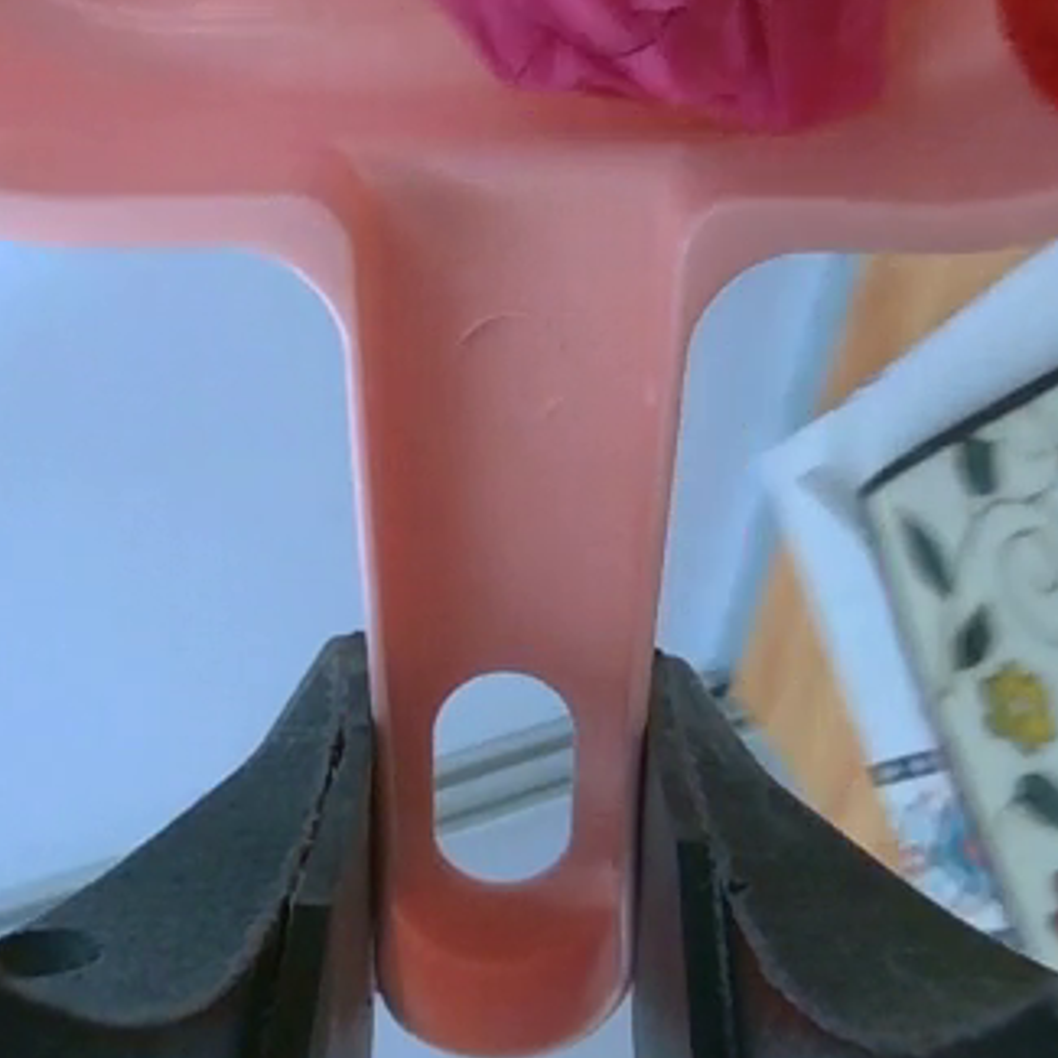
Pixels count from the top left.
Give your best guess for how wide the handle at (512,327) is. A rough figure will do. 1 inch
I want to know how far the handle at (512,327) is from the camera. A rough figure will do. 4 inches
